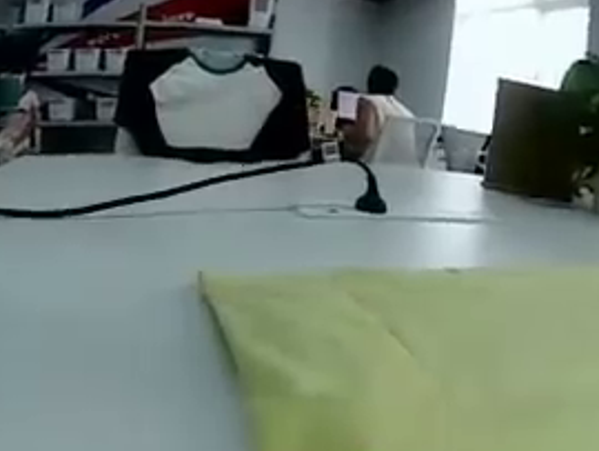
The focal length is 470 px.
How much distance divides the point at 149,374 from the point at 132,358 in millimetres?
15

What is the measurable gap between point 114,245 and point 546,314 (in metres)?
0.303

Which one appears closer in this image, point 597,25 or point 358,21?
point 597,25

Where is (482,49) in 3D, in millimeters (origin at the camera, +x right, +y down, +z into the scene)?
(1604, -1603, 3750)

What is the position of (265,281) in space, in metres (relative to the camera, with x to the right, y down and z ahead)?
(-0.020, 0.032, 0.270)

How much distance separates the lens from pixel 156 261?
0.306m

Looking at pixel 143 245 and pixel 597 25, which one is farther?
pixel 597 25

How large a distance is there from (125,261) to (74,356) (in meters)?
0.130

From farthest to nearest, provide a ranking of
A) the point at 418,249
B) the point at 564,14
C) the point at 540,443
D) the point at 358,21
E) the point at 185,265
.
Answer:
the point at 358,21 > the point at 564,14 > the point at 418,249 > the point at 185,265 > the point at 540,443

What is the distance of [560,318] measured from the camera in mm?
249

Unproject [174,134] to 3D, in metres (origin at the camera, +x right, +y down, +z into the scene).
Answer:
(-0.289, -0.212, 1.037)

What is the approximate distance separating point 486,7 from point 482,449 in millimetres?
4407

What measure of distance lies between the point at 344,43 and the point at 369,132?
300.1cm

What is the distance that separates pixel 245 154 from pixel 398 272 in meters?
0.744

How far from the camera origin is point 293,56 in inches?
201.51

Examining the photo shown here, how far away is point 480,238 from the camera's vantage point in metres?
0.460

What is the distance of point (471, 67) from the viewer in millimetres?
3905

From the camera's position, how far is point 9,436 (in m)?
0.120

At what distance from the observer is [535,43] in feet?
10.272

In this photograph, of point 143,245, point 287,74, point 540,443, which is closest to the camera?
point 540,443

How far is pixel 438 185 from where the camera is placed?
894 millimetres

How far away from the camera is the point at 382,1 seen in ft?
17.665

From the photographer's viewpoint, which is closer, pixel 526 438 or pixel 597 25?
pixel 526 438
